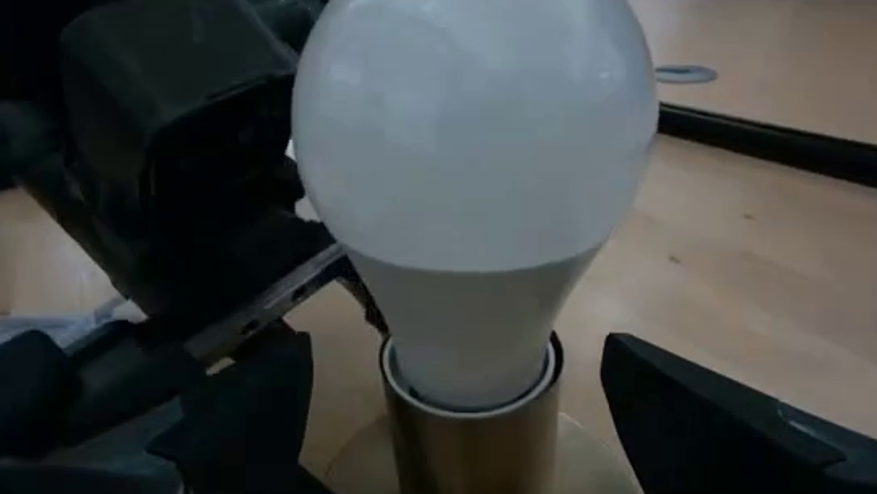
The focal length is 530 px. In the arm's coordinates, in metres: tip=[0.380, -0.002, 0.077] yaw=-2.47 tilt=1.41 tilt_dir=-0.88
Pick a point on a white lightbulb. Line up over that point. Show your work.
White lightbulb: at (475, 182)
Going straight down, the gripper lands: below the image
Offset right in the image ≈ 0.004 m
Offset up in the image ≈ -0.019 m (measured in the arm's xy plane; from this camera angle, the point appears above the landing spot)
Image right, in the arm's axes = (cos(yaw), sin(yaw)) = (cos(-2.47), sin(-2.47)) = (-0.783, -0.622)
Image up, in the arm's axes = (-sin(yaw), cos(yaw)) = (0.622, -0.783)
Move = offset right × image right + offset up × image up = 0.004 × (-0.783, -0.622) + (-0.019) × (0.622, -0.783) = (-0.015, 0.012) m
Goal = tip + move = (0.380, -0.002) + (-0.015, 0.012) = (0.365, 0.010) m
Length of the move = √((-0.015)² + 0.012²) = 0.019 m
Lined up before the move (within 0.02 m)? 0.019 < 0.02, so yes
